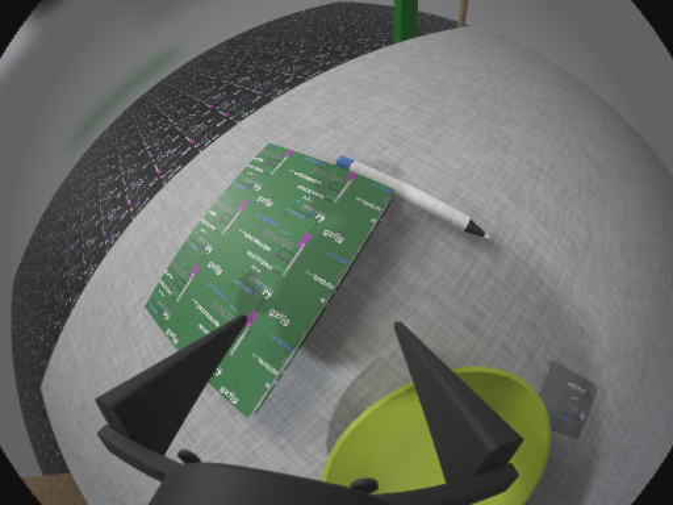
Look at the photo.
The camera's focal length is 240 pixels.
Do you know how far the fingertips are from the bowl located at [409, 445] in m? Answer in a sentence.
The bowl located at [409, 445] lies roughly 0.107 meters from the fingertips.
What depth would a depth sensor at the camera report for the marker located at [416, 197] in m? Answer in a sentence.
The depth at the marker located at [416, 197] is 0.184 meters.
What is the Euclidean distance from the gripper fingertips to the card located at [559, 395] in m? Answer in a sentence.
The card located at [559, 395] is located 0.213 meters from the end effector's fingertips.
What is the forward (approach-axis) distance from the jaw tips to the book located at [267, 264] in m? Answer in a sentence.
In the pointing direction, the distance still to close between the jaws and the book located at [267, 264] is 0.029 meters.
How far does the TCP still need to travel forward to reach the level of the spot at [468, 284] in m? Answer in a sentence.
Measured along the approach axis, the fingertips are short of the spot at [468, 284] by 0.022 meters.
